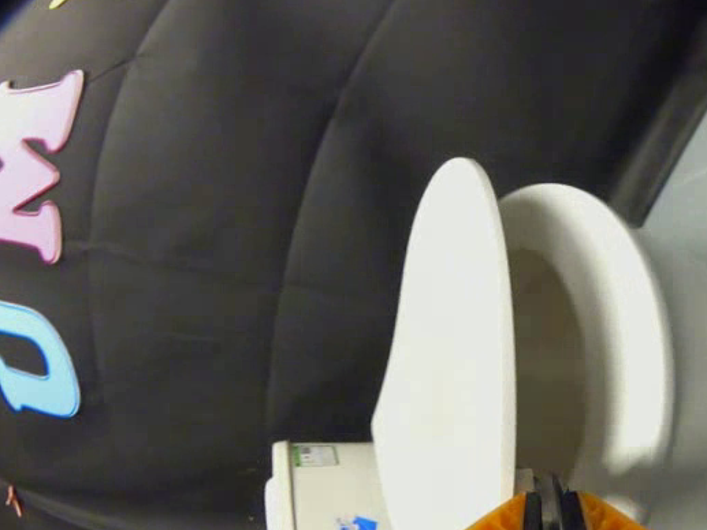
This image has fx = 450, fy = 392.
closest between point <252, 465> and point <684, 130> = point <684, 130>
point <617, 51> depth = 48 centimeters
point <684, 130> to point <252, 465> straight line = 103 centimeters
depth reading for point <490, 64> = 50 centimeters
